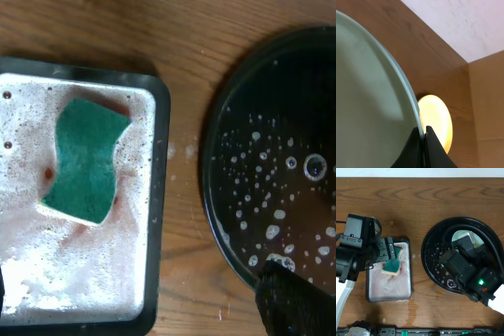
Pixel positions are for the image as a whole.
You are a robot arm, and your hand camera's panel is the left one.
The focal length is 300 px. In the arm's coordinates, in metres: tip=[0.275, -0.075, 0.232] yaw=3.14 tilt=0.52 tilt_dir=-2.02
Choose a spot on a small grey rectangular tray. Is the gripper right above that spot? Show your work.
Small grey rectangular tray: pixel (161, 187)
Spot straight below the gripper: (78, 203)
Offset right in the image ≈ 0.092 m
Offset up in the image ≈ 0.014 m
Image right, in the arm's axes = (cos(yaw), sin(yaw)) = (cos(3.14), sin(3.14)) = (-1.000, 0.002)
Image up, in the arm's axes = (-sin(yaw), cos(yaw)) = (-0.002, -1.000)
Move = offset right × image right + offset up × image up = 0.092 × (-1.000, 0.002) + 0.014 × (-0.002, -1.000) = (-0.092, -0.014) m
Target = tip + move = (0.275, -0.075) + (-0.092, -0.014) = (0.183, -0.089) m
Distance to move = √((-0.092)² + (-0.014)²) = 0.093 m
Lined up (within 0.02 m)? 0.093 ≥ 0.02, so no
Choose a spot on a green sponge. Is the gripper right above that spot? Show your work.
Green sponge: pixel (86, 160)
Spot straight below the gripper: (78, 203)
Offset right in the image ≈ 0.007 m
Offset up in the image ≈ 0.042 m
Image right, in the arm's axes = (cos(yaw), sin(yaw)) = (cos(3.14), sin(3.14)) = (-1.000, 0.002)
Image up, in the arm's axes = (-sin(yaw), cos(yaw)) = (-0.002, -1.000)
Move = offset right × image right + offset up × image up = 0.007 × (-1.000, 0.002) + 0.042 × (-0.002, -1.000) = (-0.007, -0.042) m
Target = tip + move = (0.275, -0.075) + (-0.007, -0.042) = (0.268, -0.117) m
Distance to move = √((-0.007)² + (-0.042)²) = 0.043 m
Lined up (within 0.02 m)? 0.043 ≥ 0.02, so no
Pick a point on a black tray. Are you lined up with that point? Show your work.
Black tray: pixel (296, 111)
Spot straight below the gripper: (78, 203)
Offset right in the image ≈ 0.272 m
Offset up in the image ≈ 0.108 m
Image right, in the arm's axes = (cos(yaw), sin(yaw)) = (cos(3.14), sin(3.14)) = (-1.000, 0.002)
Image up, in the arm's axes = (-sin(yaw), cos(yaw)) = (-0.002, -1.000)
Move = offset right × image right + offset up × image up = 0.272 × (-1.000, 0.002) + 0.108 × (-0.002, -1.000) = (-0.272, -0.107) m
Target = tip + move = (0.275, -0.075) + (-0.272, -0.107) = (0.003, -0.182) m
Distance to move = √((-0.272)² + (-0.107)²) = 0.292 m
Lined up (within 0.02 m)? 0.292 ≥ 0.02, so no
